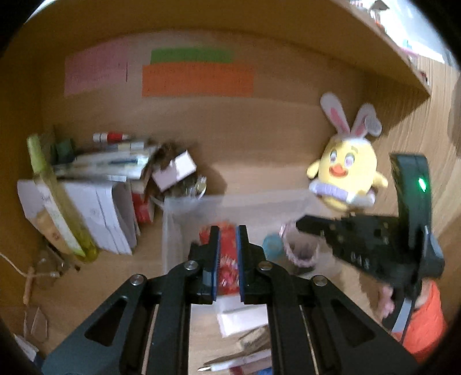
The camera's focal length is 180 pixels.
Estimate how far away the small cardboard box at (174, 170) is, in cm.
30.3
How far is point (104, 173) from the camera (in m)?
0.195
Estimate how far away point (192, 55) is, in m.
0.243
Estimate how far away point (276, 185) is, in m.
0.453
